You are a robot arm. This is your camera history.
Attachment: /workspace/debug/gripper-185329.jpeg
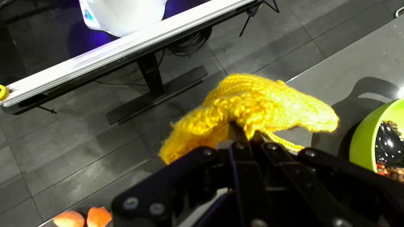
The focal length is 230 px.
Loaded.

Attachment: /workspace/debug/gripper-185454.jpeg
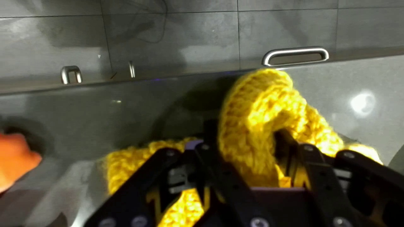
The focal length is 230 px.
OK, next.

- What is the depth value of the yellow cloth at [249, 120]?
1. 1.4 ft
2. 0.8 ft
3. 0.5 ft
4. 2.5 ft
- 3
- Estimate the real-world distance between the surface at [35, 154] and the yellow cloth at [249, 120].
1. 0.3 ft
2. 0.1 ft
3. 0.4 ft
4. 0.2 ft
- 3
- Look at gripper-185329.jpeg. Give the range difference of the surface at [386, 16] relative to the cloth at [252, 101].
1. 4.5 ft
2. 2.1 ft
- 1
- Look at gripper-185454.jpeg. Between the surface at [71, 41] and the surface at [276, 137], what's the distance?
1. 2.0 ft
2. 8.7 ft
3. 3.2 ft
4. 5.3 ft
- 3
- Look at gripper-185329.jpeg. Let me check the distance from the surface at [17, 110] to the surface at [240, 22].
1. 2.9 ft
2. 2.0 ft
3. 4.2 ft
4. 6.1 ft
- 3
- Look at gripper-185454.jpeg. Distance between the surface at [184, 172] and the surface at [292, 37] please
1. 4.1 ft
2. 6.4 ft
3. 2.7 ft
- 1
